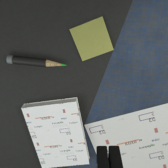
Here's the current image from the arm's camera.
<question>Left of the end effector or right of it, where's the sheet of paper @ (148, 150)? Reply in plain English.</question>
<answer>In this image, the sheet of paper @ (148, 150) sits on the gripper's right.</answer>
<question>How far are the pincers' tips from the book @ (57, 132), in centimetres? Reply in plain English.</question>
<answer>The separation between the fingertips and the book @ (57, 132) measures 34.9 centimetres.</answer>
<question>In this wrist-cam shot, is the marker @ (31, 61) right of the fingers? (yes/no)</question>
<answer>No.</answer>
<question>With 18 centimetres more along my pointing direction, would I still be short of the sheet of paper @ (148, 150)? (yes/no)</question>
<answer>Yes.</answer>
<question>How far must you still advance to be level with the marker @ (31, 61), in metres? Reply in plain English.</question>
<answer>In the pointing direction, the distance still to close between the jaws and the marker @ (31, 61) is 0.289 metres.</answer>
